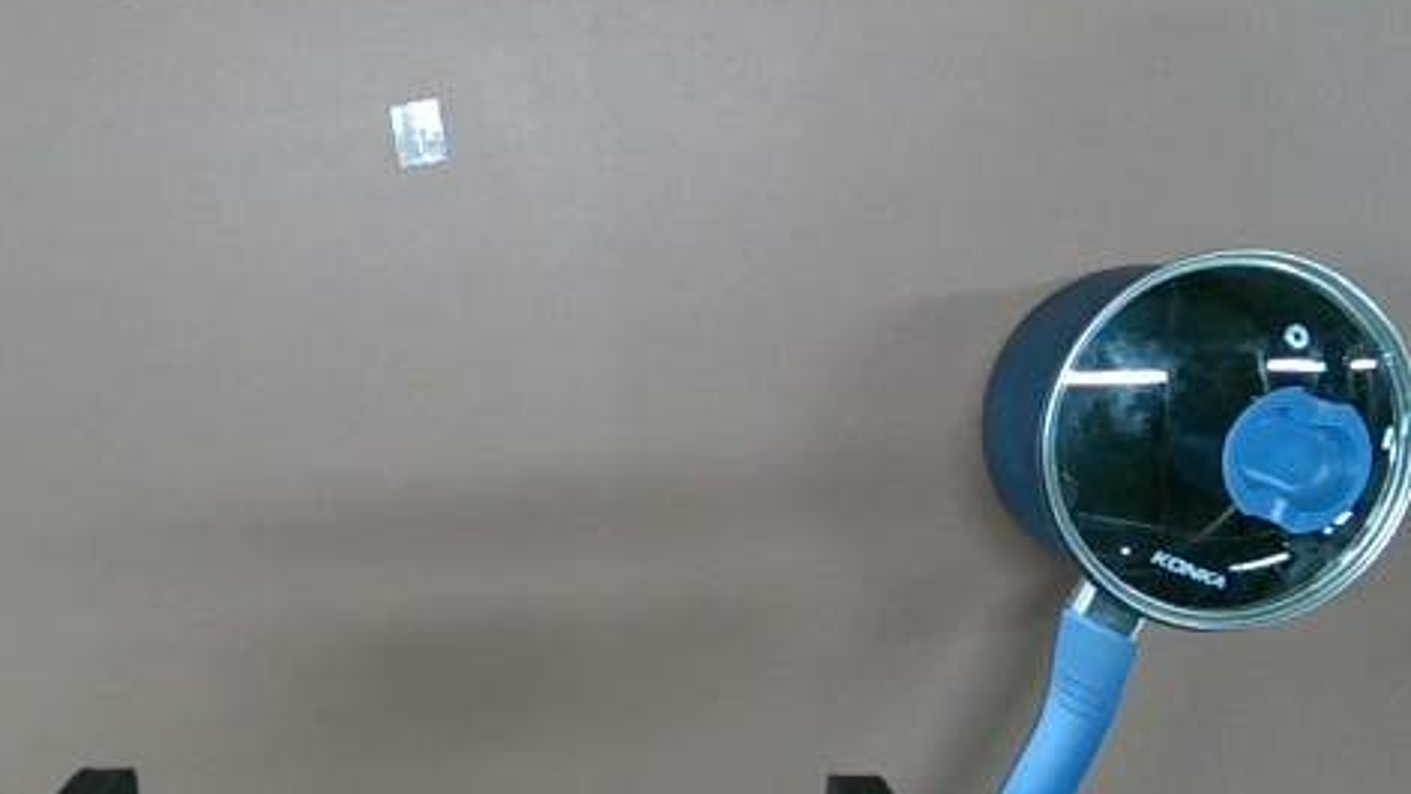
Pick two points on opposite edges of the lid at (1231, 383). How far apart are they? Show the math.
True size ≈ 16.8 cm
Endpoints: (1231, 253), (1231, 624)
Apparent size = 624 - 253 = 371 px
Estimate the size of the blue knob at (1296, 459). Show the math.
True size ≈ 6.0 cm
Endpoints: (1228, 431), (1364, 487)
Apparent size = √((1364 - 1228)² + (487 - 431)²) = 147 px
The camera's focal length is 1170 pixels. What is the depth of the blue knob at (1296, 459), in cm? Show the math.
Depth = focal length · true size / apparent size = 1170 · 6.0 / 147 = 47.8 cm
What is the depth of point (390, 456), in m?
0.590
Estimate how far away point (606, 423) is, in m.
0.591
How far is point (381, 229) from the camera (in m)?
0.581
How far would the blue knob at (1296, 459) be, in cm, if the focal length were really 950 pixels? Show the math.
Depth = focal length · true size / apparent size = 950 · 6.0 / 147 = 38.8 cm
